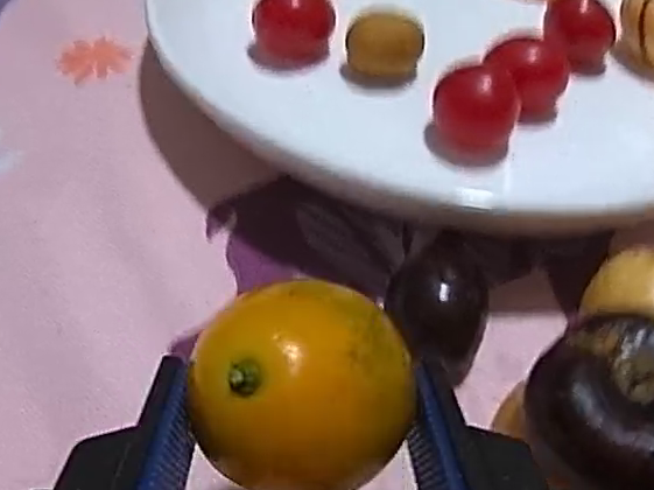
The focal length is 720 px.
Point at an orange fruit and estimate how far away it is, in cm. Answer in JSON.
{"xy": [301, 391], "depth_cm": 10.0}
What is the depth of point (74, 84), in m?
0.279
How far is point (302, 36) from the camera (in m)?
0.262
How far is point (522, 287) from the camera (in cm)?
20.8
